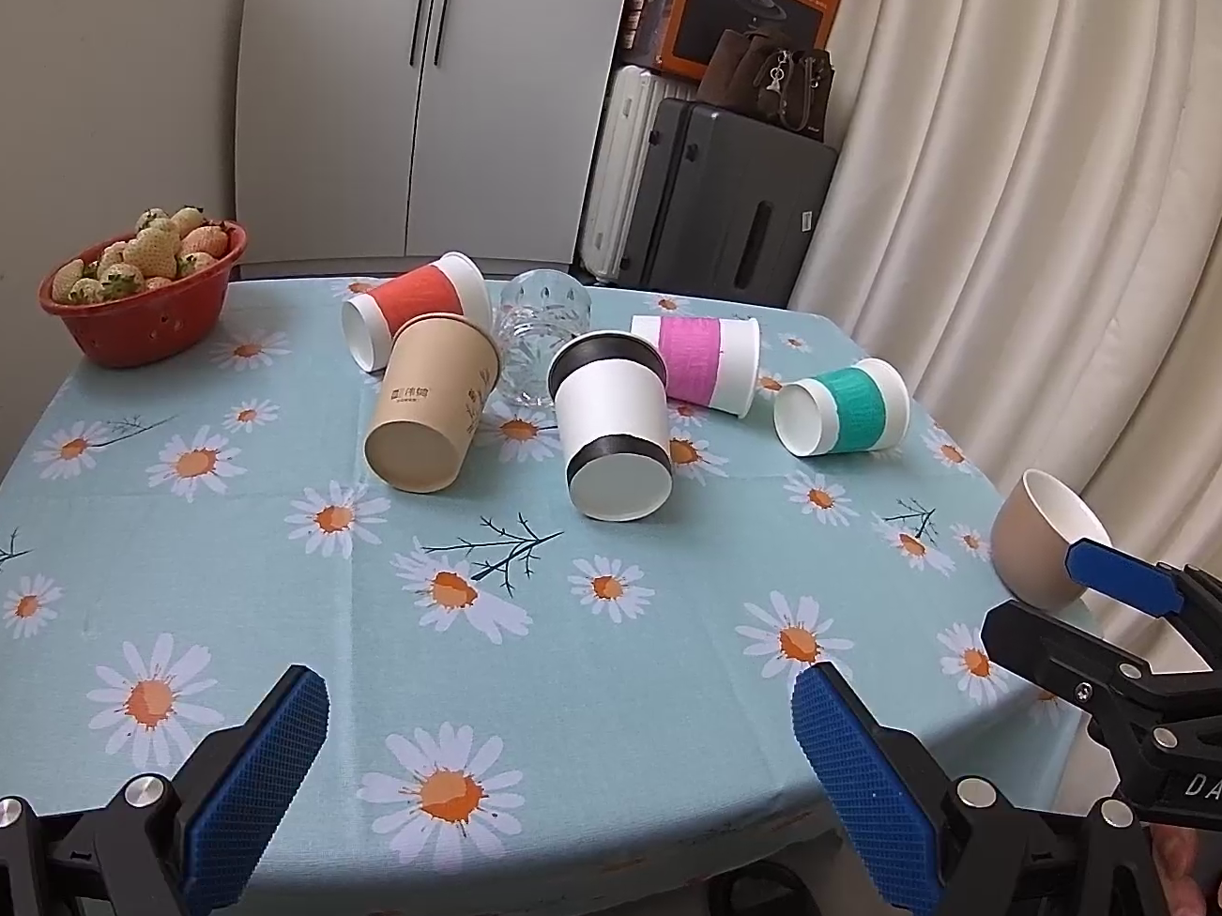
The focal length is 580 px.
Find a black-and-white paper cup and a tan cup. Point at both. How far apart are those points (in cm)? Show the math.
Black-and-white paper cup: pixel (605, 383), depth ≈ 30.9 cm
Tan cup: pixel (444, 362), depth ≈ 30.0 cm
Gap in the image plane ≈ 8.7 cm
Depth gap = 30.9 − 30.0 = 0.9 cm
Total distance = √(gap in the image plane² + depth gap²) = √(8.7² + 0.9²) = 8.7 cm
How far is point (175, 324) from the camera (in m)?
0.342
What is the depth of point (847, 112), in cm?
101.6
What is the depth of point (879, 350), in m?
1.086
